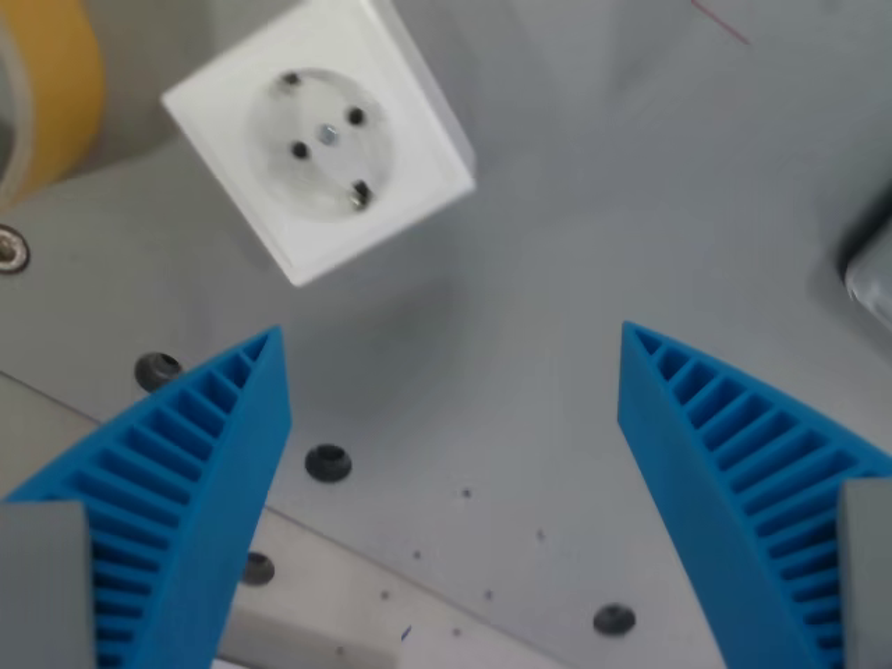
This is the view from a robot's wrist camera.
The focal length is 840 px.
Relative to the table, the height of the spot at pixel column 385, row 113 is 2 in.
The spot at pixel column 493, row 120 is 0 in above the table.
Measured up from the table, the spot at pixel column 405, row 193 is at 2 in.
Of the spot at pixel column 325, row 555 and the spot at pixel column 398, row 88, the spot at pixel column 325, row 555 is lower.
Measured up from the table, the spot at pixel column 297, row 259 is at 2 in.
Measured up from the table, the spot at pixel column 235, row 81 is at 2 in.
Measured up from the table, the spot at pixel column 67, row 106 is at 1 in.
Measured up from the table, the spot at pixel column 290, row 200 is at 2 in.
